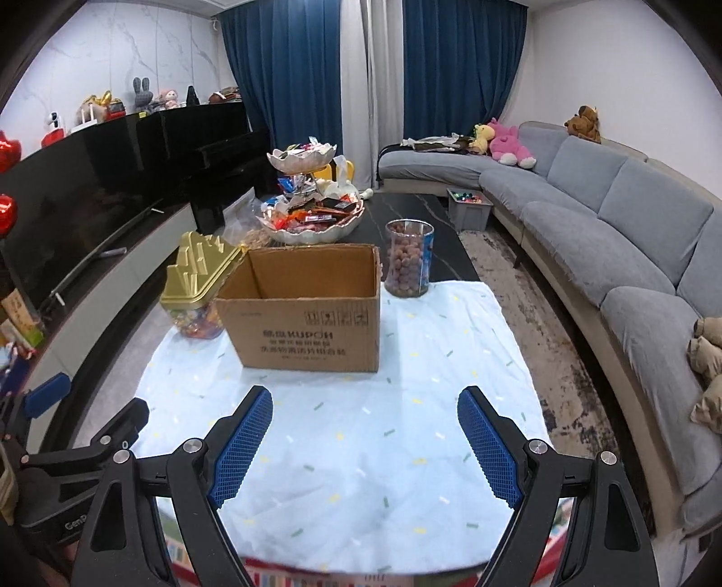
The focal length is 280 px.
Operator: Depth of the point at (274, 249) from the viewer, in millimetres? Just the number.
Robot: 458
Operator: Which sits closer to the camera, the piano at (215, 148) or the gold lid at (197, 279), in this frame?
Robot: gold lid
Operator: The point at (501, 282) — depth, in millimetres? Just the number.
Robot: 1293
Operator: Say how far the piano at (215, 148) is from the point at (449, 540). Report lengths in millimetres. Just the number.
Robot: 2171
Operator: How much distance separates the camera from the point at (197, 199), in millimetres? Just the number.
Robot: 1568
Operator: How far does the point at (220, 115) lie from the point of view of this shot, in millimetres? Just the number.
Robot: 1782
